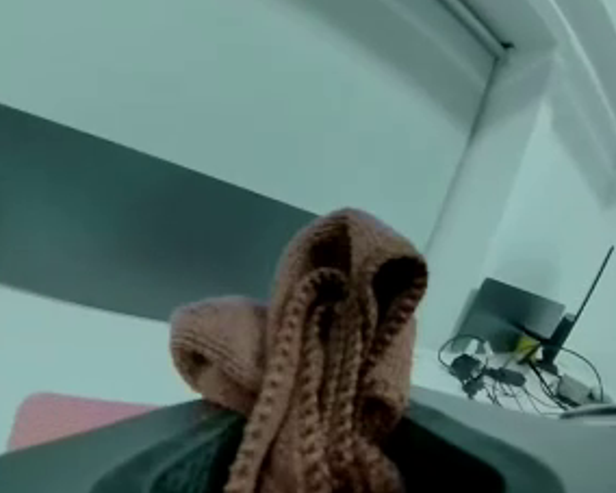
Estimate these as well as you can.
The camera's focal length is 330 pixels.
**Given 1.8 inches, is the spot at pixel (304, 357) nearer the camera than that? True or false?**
False

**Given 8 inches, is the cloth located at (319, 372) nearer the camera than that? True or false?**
True

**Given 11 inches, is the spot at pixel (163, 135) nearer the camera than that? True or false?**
False

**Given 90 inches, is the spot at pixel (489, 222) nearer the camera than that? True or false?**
True

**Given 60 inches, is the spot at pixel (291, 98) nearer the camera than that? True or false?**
True

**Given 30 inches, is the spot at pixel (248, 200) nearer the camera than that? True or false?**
True

